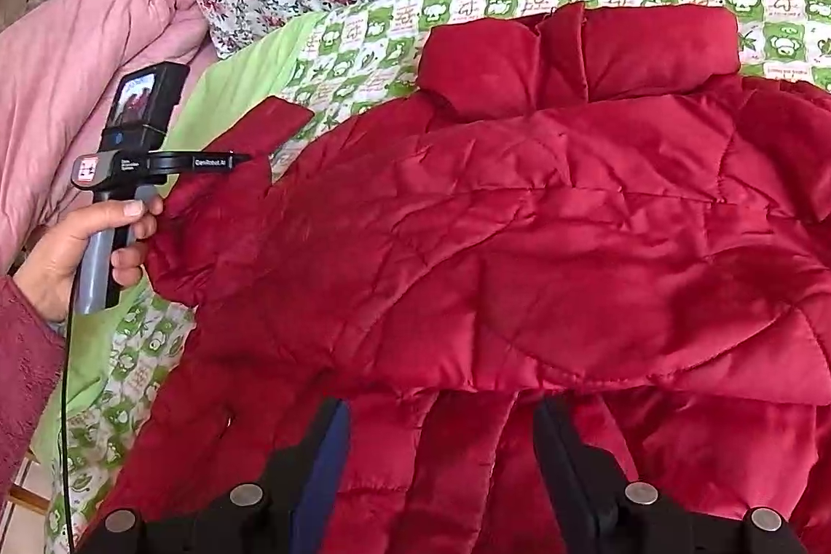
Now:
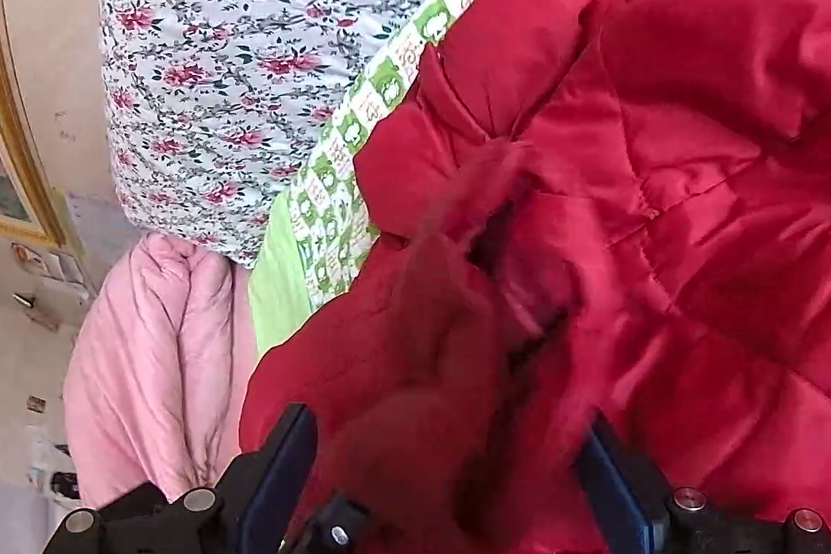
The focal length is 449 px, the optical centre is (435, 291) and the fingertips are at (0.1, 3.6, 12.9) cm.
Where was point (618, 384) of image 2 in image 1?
[662, 279]
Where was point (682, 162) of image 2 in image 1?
[749, 186]
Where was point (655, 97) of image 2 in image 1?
[758, 144]
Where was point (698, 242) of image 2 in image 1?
[742, 232]
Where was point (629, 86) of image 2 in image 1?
[748, 129]
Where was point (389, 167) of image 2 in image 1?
[476, 53]
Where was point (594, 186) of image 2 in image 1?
[690, 160]
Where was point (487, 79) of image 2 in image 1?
[619, 57]
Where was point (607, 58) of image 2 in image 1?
[748, 107]
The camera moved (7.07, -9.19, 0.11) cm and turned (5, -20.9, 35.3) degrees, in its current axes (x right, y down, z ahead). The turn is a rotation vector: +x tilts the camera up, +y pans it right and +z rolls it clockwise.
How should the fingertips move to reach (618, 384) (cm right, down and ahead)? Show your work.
In image 1: (662, 279)
Lens distortion: too large to triangulate
Estimated depth ≈ 12.2 cm
Right of the camera ≈ 5.4 cm
Down from the camera ≈ 2.7 cm
Offset = (right, down, depth) - fingertips = (5.4, 2.7, 12.2) - (0.1, 3.6, 12.9) = (5.3, -0.9, -0.7) cm
Between the fingers? no
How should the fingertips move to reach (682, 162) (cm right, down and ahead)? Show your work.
In image 1: (749, 186)
Lens distortion: too large to triangulate
Estimated depth ≈ 12.3 cm
Right of the camera ≈ 7.8 cm
Down from the camera ≈ -4.1 cm
Offset = (right, down, depth) - fingertips = (7.8, -4.1, 12.3) - (0.1, 3.6, 12.9) = (7.7, -7.7, -0.6) cm
Between the fingers? no
